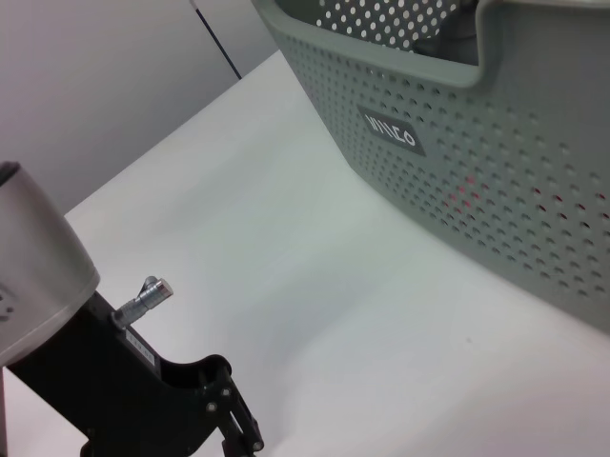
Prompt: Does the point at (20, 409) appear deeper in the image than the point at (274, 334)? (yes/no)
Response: yes

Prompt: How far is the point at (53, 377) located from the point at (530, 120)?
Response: About 20.5 centimeters apart.

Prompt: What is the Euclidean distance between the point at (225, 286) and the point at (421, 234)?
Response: Approximately 16.3 centimeters.

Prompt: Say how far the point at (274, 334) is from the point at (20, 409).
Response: About 24.1 centimeters apart.

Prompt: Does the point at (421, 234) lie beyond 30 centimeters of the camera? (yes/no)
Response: yes

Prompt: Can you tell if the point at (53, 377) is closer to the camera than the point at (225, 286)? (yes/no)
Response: yes

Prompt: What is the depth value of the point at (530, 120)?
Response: Close to 20.6 centimeters.

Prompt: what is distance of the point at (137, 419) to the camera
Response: The depth is 24.8 centimeters.

